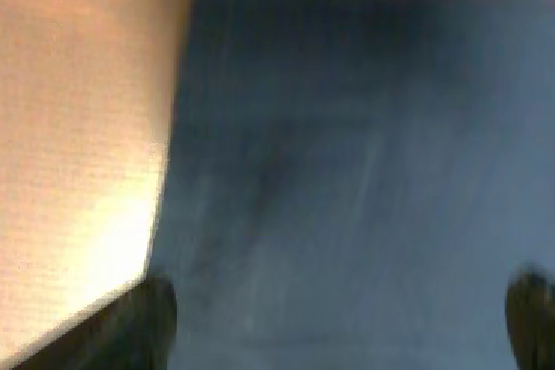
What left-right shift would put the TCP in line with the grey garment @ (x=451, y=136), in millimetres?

43 mm right

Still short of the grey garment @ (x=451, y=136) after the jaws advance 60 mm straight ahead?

yes

